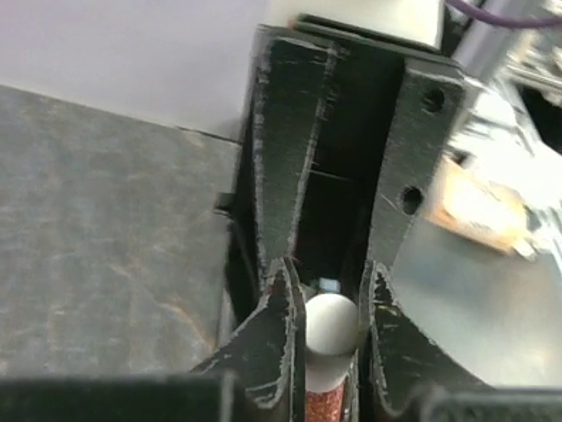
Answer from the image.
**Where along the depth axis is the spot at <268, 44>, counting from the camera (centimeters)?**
16.5 cm.

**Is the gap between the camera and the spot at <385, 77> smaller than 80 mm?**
No.

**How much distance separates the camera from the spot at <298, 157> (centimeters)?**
17.3 cm.

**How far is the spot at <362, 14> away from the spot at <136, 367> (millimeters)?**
439 mm.

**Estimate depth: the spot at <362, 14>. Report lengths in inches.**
7.1 in.

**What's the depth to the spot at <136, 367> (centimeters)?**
53.3 cm.

